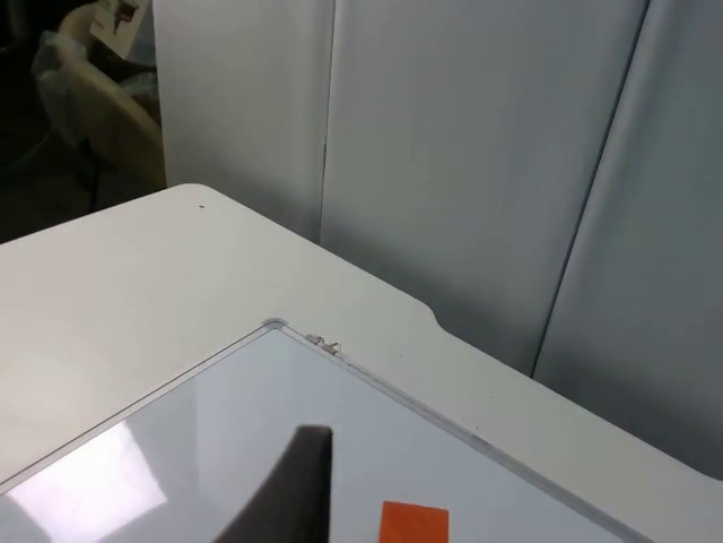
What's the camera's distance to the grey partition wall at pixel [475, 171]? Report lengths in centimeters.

Looks like 83.6 centimeters.

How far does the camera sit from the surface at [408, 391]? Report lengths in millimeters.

Roughly 770 millimeters from the viewpoint.

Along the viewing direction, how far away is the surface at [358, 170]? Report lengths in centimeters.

Depth: 97.1 centimeters.

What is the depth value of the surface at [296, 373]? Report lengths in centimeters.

The surface at [296, 373] sits about 76.6 centimeters away.

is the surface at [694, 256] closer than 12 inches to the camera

no

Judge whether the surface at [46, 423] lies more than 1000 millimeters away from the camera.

no

